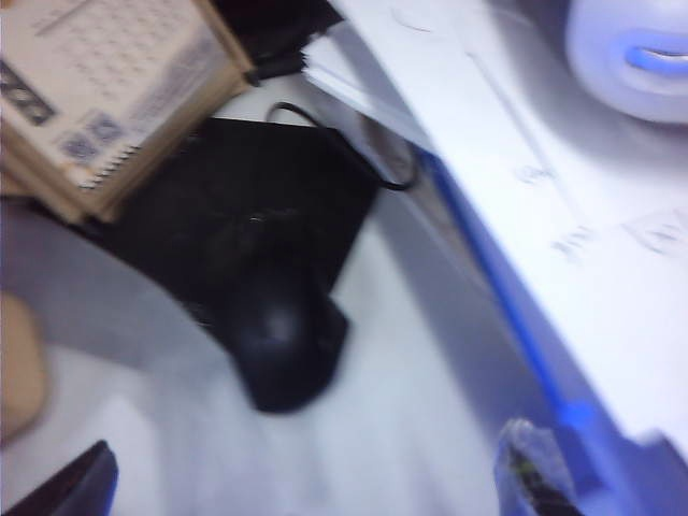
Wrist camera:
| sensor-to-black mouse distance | 21.7 cm. |
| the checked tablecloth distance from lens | No checked tablecloth visible. |
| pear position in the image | No pear in this image. |
